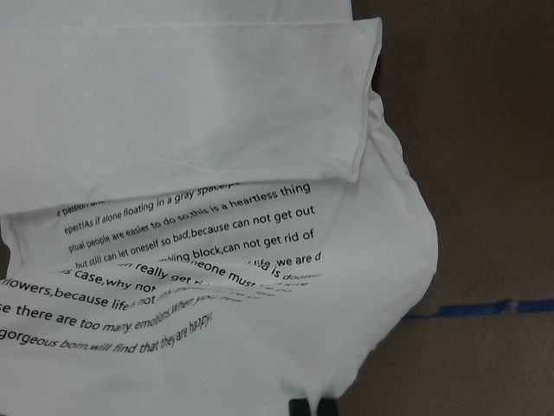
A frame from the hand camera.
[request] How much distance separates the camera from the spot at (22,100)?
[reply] 18.9 in
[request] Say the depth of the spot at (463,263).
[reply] 13.4 in
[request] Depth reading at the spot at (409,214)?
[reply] 13.6 in
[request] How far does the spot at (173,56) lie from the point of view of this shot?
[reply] 15.9 in
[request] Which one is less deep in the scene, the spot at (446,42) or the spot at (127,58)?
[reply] The spot at (446,42)
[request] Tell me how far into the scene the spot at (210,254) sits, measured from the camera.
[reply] 16.3 in
